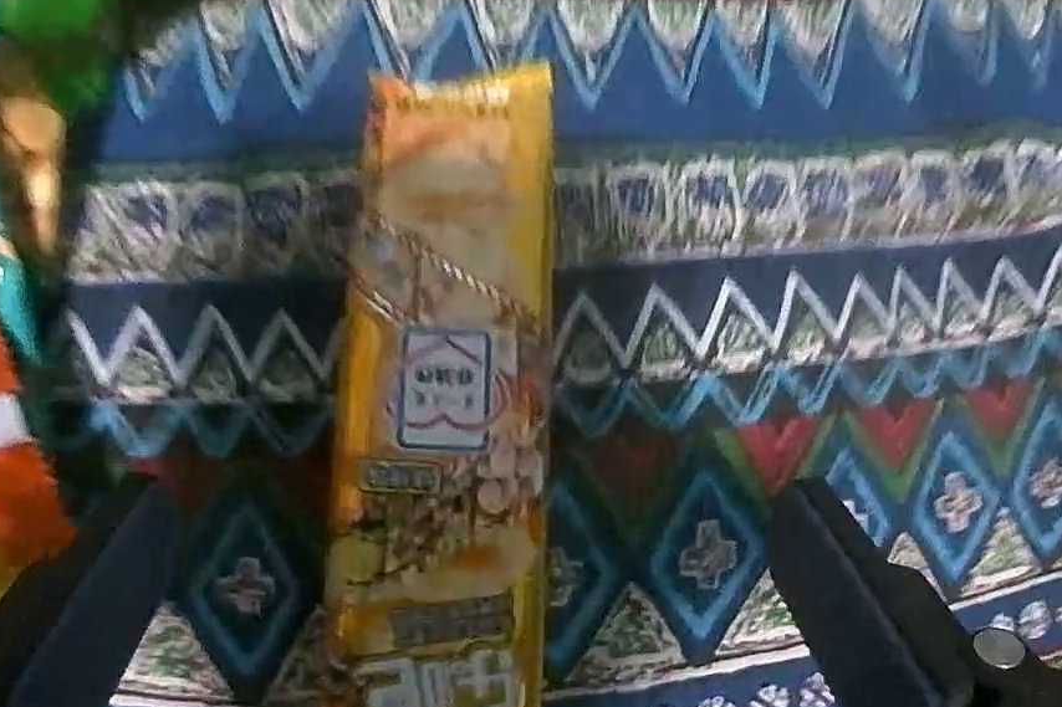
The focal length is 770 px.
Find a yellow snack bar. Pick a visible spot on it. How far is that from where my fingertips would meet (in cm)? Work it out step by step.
Where the fingertips would meet: pixel (481, 489), depth ≈ 12.9 cm
Yellow snack bar: pixel (444, 528), depth ≈ 13.3 cm
Ahead = object depth - fingertip depth = 13.3 - 12.9 = 0.4 cm
Right of the fingertips ≈ -0.7 cm
Down from the fingertips ≈ 0.9 cm
Total distance = sqrt(ahead^2 + right^2 + down^2) = sqrt(0.4^2 + (-0.7)^2 + 0.9^2) = 1.2 cm
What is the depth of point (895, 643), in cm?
7.0
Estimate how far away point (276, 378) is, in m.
0.172
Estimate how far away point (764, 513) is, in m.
0.170
